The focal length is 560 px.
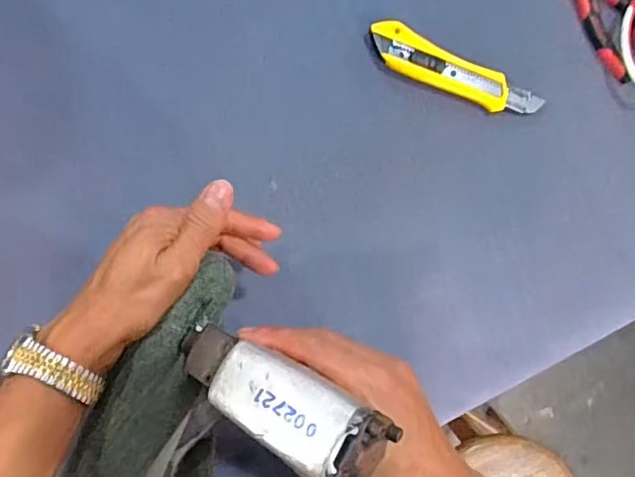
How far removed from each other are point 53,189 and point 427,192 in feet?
1.152

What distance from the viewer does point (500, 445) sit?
875 mm

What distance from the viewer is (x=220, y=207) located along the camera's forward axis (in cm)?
34.3

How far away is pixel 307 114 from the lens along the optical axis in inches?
20.16

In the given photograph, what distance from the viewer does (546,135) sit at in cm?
54.5

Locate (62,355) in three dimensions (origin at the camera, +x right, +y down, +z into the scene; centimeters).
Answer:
(-14.1, 6.5, 30.7)

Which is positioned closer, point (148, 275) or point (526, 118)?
point (148, 275)

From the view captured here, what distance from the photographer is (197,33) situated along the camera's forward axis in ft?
1.662

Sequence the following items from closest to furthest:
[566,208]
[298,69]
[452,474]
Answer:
[452,474]
[298,69]
[566,208]

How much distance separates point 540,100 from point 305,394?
1.322 ft

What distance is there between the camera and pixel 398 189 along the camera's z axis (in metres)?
0.531

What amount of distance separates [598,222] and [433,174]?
18.1 cm

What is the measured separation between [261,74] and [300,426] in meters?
0.343

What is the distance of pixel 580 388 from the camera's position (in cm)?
135.1

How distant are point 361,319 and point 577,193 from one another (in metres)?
0.249

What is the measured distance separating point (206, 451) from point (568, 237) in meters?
0.410

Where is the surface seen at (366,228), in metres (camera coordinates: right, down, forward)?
(0.046, -0.009, 0.527)

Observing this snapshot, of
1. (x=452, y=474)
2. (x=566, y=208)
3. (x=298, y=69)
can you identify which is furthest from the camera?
(x=566, y=208)

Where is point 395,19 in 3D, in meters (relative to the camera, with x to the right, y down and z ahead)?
(0.070, -0.195, 0.512)

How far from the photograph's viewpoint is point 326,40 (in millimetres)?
506

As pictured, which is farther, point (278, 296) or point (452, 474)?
point (278, 296)

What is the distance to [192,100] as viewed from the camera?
1.696 feet

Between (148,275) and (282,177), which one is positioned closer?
(148,275)
